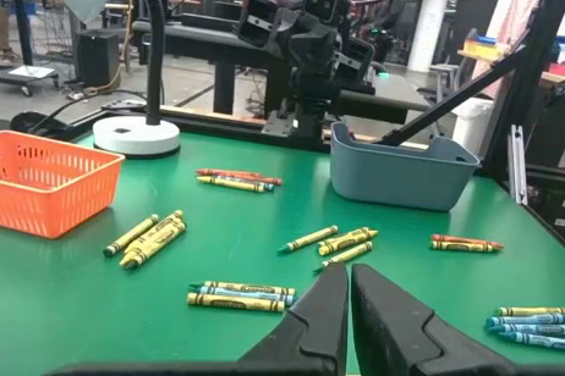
To touch the yellow crayon located at column 152, row 220 and then the blue crayon located at column 550, row 342, should the gripper travel to the right or left? Answer: Right
If something were placed exactly halfway between the yellow crayon located at column 152, row 220 and the grey-blue crayon located at column 539, row 319, would it appear to the left of the yellow crayon located at column 152, row 220? Answer: No
If the blue crayon located at column 550, row 342 were pushed to the right in the image, would it end up nearer the photo's centre? Answer: No
Would the NumPy slice img[:, img.shape[1] // 2:] include the grey-blue crayon located at column 539, row 319? Answer: Yes
